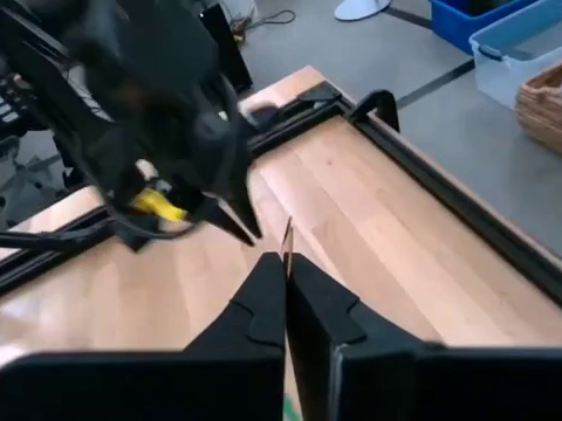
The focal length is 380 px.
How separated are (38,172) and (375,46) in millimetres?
2403

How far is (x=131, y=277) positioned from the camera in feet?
1.799

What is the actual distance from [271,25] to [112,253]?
2.966 metres

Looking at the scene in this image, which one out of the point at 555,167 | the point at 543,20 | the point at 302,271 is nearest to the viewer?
the point at 302,271

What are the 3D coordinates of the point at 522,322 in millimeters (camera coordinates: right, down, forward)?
(216, 101, 364)

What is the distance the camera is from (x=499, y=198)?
1.425m

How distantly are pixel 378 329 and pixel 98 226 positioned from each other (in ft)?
2.095

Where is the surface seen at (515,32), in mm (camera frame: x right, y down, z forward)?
(1002, -767, 1727)

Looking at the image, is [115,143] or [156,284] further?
[156,284]

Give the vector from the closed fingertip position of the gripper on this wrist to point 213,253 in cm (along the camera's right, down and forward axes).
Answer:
(-9.6, 4.2, 42.2)

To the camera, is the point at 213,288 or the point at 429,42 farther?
the point at 429,42

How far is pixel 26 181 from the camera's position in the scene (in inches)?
98.42

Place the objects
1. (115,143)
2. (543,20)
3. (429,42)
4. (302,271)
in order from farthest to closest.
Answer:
(429,42) → (543,20) → (115,143) → (302,271)

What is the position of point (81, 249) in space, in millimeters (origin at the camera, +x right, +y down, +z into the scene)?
(-338, 67, 617)

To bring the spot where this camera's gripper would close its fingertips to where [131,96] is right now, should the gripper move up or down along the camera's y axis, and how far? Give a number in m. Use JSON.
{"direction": "up", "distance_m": 0.094}

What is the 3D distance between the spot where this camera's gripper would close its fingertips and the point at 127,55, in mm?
175

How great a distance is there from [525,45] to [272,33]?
1.805 meters

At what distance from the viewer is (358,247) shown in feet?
1.537

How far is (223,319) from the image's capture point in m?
0.067

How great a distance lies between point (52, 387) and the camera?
0.109 ft

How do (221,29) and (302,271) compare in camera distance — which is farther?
(221,29)

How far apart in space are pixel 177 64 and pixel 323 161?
37.7 centimetres

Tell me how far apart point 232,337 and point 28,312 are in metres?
0.654

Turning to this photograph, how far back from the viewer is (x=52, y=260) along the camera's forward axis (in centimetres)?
61.0

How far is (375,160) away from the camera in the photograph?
21.83 inches

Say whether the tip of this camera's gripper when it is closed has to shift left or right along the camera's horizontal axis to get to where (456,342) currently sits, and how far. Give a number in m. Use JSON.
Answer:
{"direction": "right", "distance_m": 0.161}

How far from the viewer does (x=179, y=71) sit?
232 mm
